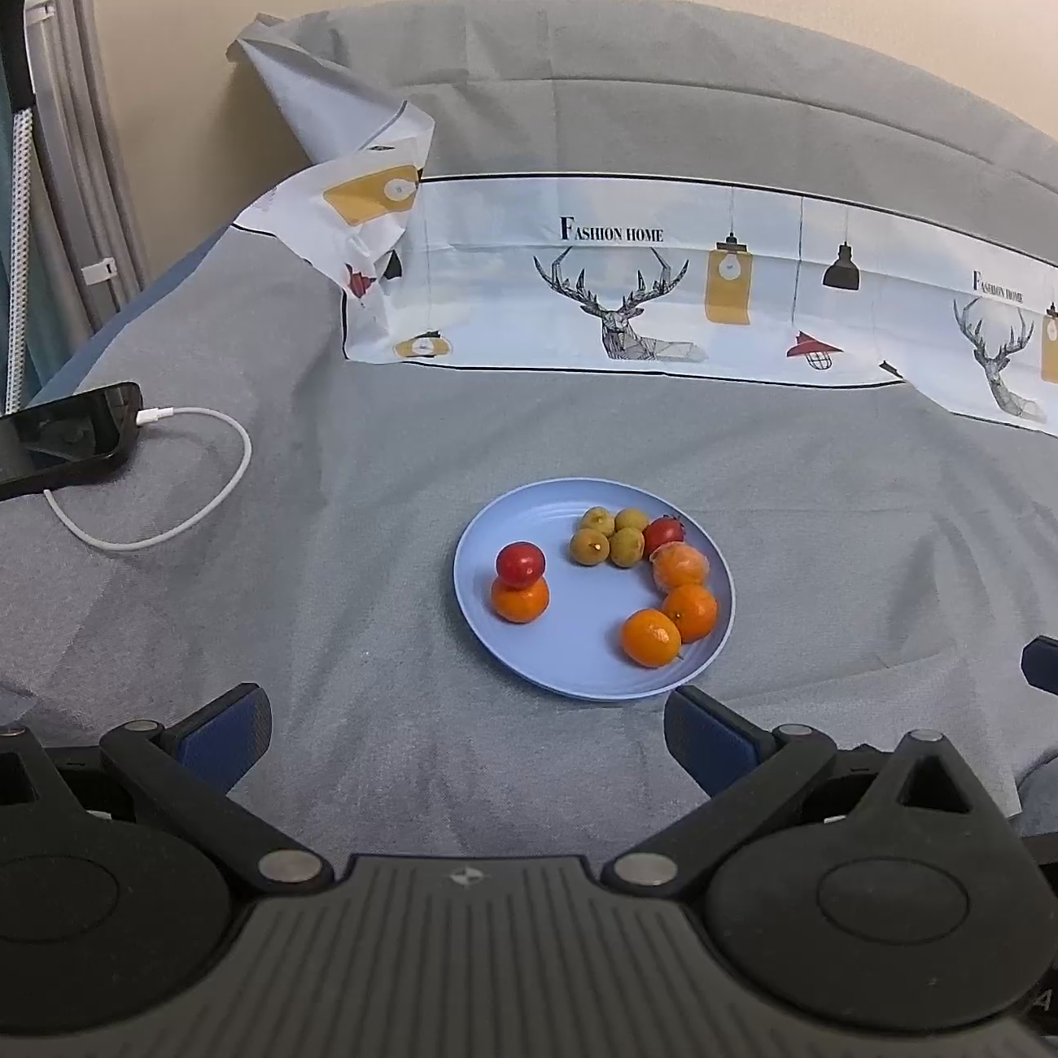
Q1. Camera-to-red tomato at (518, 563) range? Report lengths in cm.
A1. 36.9

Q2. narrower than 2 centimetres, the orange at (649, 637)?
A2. no

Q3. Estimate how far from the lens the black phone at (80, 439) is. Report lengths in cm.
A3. 28.0

